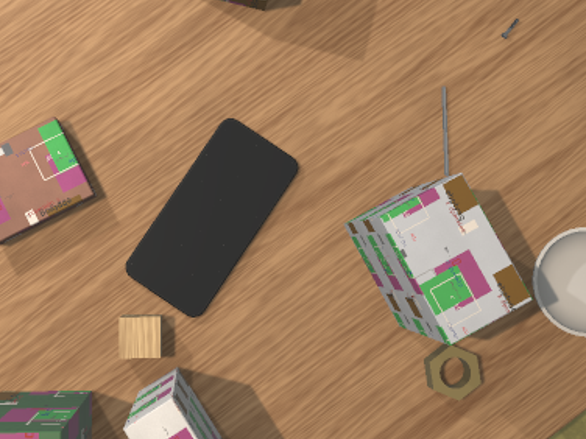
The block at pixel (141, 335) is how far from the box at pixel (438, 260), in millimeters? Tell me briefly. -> My estimate is 246mm.
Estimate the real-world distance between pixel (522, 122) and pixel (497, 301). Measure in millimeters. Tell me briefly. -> Close to 223mm.
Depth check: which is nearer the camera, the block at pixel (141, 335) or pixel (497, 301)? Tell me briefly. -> Pixel (497, 301) is closest.
